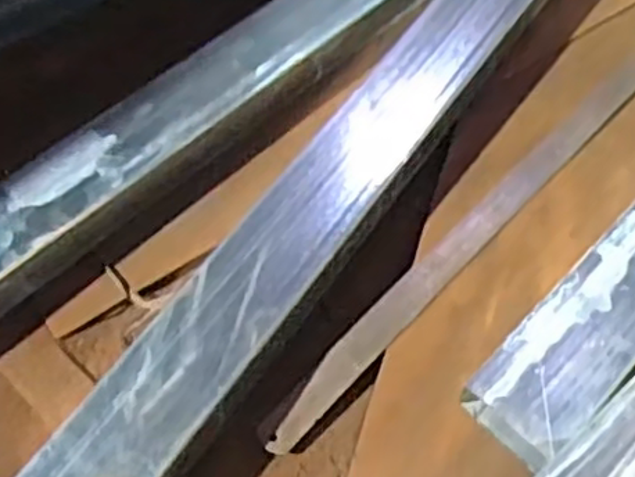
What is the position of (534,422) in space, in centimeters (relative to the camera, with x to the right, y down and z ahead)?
(18.6, 15.6, 71.2)

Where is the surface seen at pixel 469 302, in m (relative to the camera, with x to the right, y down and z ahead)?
(0.153, 0.064, 0.832)

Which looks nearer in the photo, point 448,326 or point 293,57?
point 448,326

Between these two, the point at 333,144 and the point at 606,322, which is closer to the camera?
the point at 606,322

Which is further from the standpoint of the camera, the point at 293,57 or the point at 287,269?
the point at 293,57

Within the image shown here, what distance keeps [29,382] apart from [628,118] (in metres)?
0.698

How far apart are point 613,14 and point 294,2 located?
1.352 feet

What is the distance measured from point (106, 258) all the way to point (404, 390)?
1.078 ft

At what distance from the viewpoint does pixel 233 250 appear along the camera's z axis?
815mm

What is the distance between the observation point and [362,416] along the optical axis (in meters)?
0.791

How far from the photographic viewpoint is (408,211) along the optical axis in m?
0.875

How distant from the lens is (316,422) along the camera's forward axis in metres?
0.795

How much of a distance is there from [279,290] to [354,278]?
0.080 meters

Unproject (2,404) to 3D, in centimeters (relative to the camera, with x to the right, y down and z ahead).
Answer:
(-28.5, 14.9, 82.4)

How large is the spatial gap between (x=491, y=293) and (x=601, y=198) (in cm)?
17.1

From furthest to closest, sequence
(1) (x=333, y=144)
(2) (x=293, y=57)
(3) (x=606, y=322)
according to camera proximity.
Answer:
1. (2) (x=293, y=57)
2. (1) (x=333, y=144)
3. (3) (x=606, y=322)

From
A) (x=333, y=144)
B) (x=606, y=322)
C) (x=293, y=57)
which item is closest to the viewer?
(x=606, y=322)

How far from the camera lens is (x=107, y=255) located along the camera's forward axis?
0.877m

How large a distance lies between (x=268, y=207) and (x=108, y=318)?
0.190 metres

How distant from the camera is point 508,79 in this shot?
955mm

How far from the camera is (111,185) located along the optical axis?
0.876m

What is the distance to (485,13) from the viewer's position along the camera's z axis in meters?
0.981

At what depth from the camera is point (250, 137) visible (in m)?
0.947
